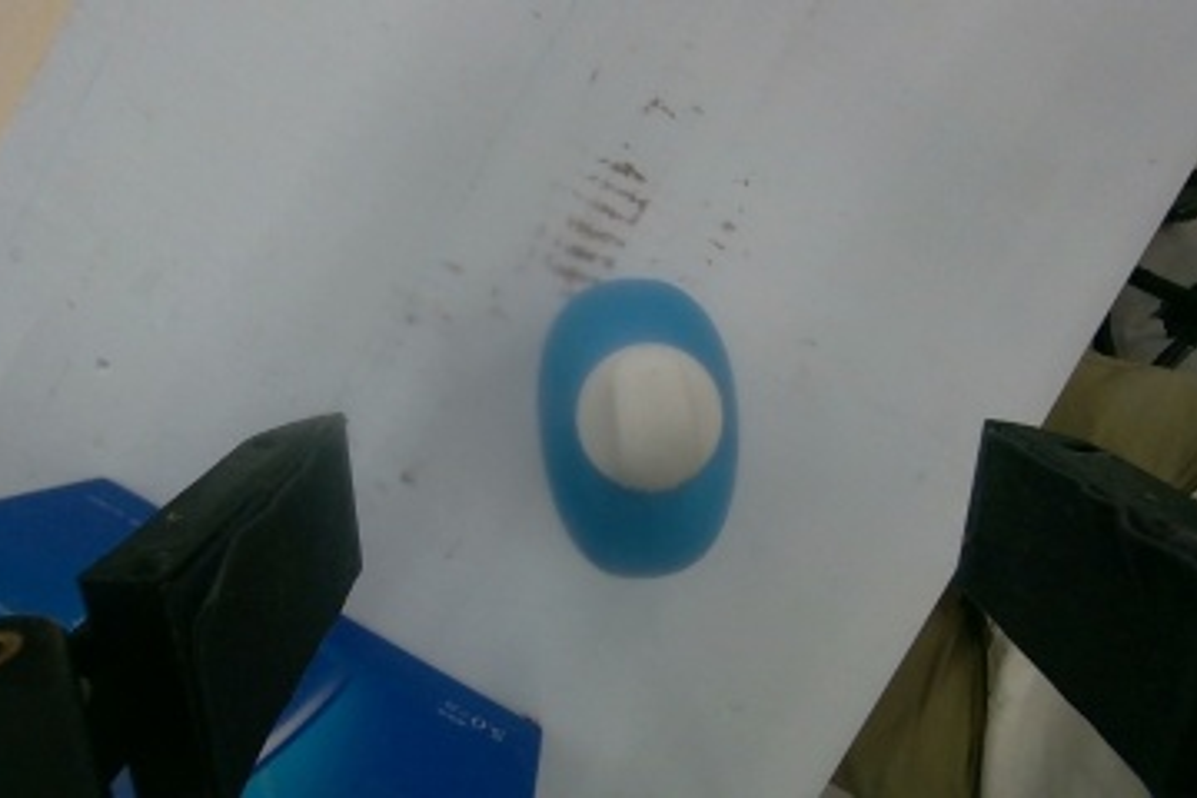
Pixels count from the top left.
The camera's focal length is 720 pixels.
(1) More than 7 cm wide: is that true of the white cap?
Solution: No.
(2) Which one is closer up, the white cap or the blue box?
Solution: The white cap.
